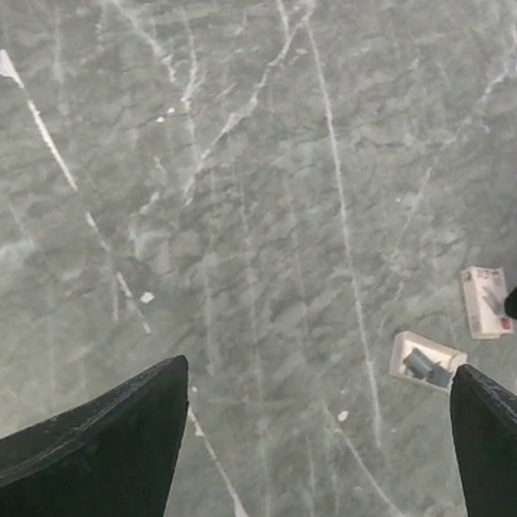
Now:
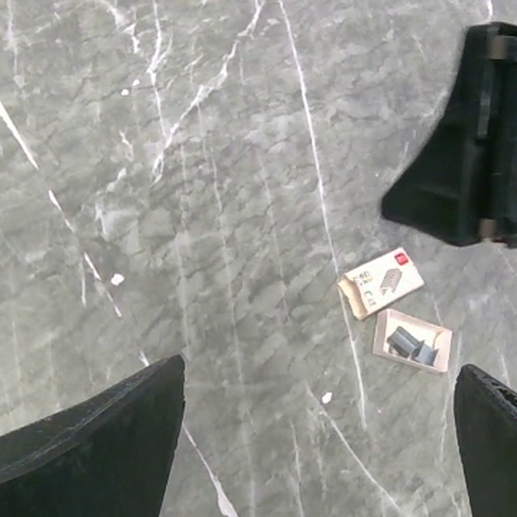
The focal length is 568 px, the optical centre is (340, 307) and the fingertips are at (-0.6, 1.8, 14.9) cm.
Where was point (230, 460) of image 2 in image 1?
[248, 473]
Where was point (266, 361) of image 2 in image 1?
[285, 379]
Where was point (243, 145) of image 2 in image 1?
[270, 170]
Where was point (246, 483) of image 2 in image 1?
[262, 495]
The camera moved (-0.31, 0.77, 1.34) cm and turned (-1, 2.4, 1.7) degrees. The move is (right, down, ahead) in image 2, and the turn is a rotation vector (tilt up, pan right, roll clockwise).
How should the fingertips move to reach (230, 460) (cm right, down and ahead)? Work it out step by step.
In image 1: (248, 473)
Lens distortion: small
With the camera's turn undone = (248, 473) rotated by (1, -2.4, -1.7) degrees = (229, 467)
Shift in y = 467 - 460 = 7 px, too small to triangulate
Depth ~ 31.8 cm
Right of the camera = (x - centre x) * depth / focal length = (230 - 340) * 31.8 / 568 = -6.2 cm
Down from the camera = (y - centre y) * depth / focal length = (460 - 307) * 31.8 / 568 = 8.6 cm
From the fingertips = (right, down, depth) - fingertips = (-6.2, 8.6, 31.8) - (-0.6, 1.8, 14.9) = (-5.6, 6.8, 16.9) cm
Between the fingers? no
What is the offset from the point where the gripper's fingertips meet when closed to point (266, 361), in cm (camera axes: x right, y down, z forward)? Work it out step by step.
In image 1: (285, 379)
Lens distortion: small
With the camera's turn undone = (285, 379) rotated by (1, -2.4, -1.7) degrees = (263, 371)
Shift in y = 371 - 361 = 10 px
Pixels from centre = 371 - 307 = 64 px
Depth = (focal length * move down - pixels from centre * move ahead) / shift = (568 * 0.77 - 64 * 1.34) / 10 = (437.36 - 85.76) / 10 = 351.6 / 10 = 35.2 cm
Right of the camera = (x - centre x) * depth / focal length = (266 - 340) * 35.2 / 568 = -4.6 cm
Down from the camera = (y - centre y) * depth / focal length = (361 - 307) * 35.2 / 568 = 3.3 cm
From the fingertips = (right, down, depth) - fingertips = (-4.6, 3.3, 35.2) - (-0.6, 1.8, 14.9) = (-4.0, 1.5, 20.3) cm
Between the fingers? no
